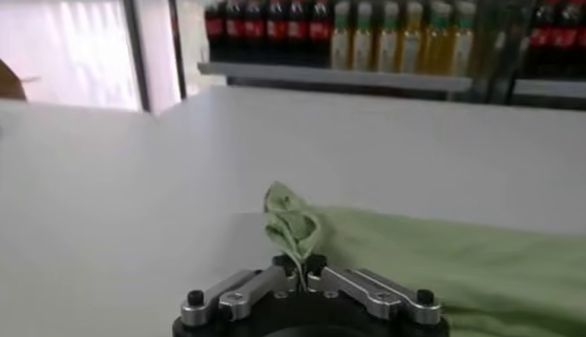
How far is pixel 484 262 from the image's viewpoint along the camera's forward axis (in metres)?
0.259

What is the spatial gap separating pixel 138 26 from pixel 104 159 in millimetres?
1751

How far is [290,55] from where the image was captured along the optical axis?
3.844 ft

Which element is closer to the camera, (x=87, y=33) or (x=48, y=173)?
(x=48, y=173)

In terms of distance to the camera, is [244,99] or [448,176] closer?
[448,176]

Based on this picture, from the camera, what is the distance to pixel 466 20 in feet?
3.394

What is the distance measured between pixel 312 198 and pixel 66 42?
2310mm

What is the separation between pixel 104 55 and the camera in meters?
2.007

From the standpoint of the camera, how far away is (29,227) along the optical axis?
0.293 m

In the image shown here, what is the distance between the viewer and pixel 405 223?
288mm

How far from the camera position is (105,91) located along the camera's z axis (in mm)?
2118

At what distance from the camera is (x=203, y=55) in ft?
4.004

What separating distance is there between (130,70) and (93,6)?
15.08 inches

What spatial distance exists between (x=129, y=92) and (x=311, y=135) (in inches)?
76.80

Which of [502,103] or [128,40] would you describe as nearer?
[502,103]

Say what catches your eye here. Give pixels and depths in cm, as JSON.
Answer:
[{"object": "table", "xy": [99, 189], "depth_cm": 35.0}, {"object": "green shirt", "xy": [488, 272], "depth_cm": 24.9}]

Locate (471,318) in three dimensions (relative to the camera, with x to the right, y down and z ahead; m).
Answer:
(0.126, 0.106, 0.246)

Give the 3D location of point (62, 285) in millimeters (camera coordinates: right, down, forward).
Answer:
(-166, 84, 238)
